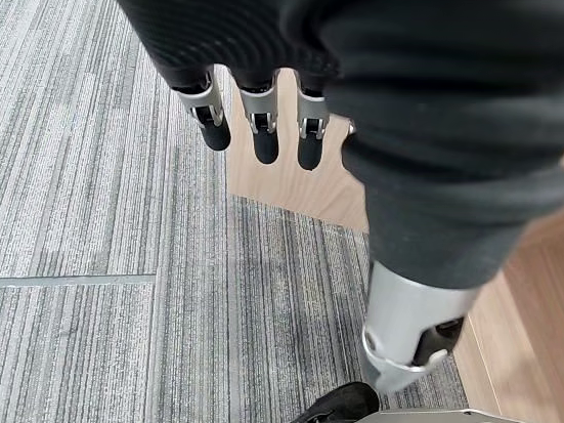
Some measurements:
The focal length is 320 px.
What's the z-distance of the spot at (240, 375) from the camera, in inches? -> 19.2 inches.
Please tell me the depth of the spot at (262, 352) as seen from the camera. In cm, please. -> About 50.9 centimetres.
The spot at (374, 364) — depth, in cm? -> Depth: 8.8 centimetres.
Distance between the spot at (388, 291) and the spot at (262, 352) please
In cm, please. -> They're about 49.0 centimetres apart.
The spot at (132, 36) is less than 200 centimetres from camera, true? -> yes
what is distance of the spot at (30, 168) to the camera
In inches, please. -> The depth is 23.5 inches.
